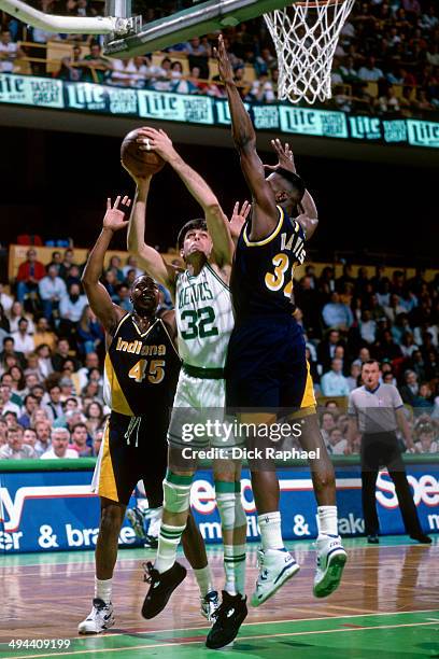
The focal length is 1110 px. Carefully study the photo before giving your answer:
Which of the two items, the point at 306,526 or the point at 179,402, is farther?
the point at 306,526

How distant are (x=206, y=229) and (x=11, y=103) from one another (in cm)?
1353

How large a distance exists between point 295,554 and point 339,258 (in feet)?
49.5

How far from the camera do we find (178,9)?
22.6m

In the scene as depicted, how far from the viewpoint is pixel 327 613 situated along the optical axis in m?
8.47

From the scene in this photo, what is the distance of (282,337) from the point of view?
274 inches

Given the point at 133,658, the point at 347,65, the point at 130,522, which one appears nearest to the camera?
the point at 133,658

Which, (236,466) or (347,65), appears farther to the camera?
(347,65)

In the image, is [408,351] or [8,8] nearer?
[8,8]

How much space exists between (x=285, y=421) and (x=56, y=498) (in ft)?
20.1

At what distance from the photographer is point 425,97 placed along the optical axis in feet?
81.0

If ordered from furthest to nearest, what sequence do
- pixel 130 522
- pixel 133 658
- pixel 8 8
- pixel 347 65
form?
pixel 347 65, pixel 130 522, pixel 8 8, pixel 133 658

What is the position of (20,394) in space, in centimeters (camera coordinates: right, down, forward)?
(-289, 95, 1622)

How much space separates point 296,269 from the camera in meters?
24.5

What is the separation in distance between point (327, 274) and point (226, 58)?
1638 cm

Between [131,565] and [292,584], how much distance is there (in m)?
1.97

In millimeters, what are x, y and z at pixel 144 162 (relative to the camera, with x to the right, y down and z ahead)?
(-503, -1125, 7492)

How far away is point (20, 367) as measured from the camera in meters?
17.2

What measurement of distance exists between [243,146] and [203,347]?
53.9 inches

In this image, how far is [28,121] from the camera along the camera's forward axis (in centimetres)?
2197

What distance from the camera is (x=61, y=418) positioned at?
15.3 m

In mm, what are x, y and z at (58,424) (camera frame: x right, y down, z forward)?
(-2186, 1294, 15141)

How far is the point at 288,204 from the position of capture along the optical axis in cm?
734
